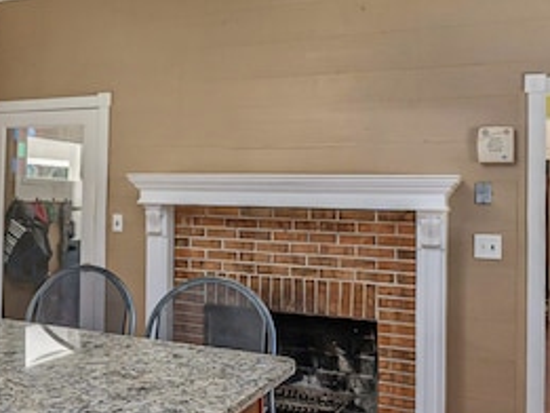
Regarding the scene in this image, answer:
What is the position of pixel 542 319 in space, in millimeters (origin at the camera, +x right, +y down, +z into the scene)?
(1300, 566, 3842)

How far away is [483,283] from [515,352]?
0.38 metres

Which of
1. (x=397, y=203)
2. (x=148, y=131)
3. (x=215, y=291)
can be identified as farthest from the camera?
(x=148, y=131)

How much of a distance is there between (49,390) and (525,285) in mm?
2866

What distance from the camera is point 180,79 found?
439 cm

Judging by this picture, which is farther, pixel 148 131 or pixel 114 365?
pixel 148 131

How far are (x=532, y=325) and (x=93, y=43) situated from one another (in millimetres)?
3077

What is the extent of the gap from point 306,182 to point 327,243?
43 cm

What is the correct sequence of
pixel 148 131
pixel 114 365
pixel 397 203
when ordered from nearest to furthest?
1. pixel 114 365
2. pixel 397 203
3. pixel 148 131

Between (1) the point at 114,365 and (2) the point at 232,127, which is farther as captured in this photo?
(2) the point at 232,127

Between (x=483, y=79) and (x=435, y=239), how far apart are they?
88 cm

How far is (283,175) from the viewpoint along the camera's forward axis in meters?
3.91

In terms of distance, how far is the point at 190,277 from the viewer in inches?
170

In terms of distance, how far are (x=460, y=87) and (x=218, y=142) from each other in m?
1.37

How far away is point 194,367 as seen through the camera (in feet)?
6.29

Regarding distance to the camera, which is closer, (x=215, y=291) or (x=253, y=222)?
(x=215, y=291)

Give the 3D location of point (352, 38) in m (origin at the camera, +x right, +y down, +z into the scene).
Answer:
(0.41, -0.94, 4.09)

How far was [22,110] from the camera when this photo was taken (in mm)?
4677

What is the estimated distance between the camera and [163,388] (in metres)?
1.68

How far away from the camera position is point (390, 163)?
4.02 metres

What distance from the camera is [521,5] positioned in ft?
12.7

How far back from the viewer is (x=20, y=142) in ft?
15.4

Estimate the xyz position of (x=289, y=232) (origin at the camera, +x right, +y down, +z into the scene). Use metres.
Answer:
(0.07, 0.15, 4.16)
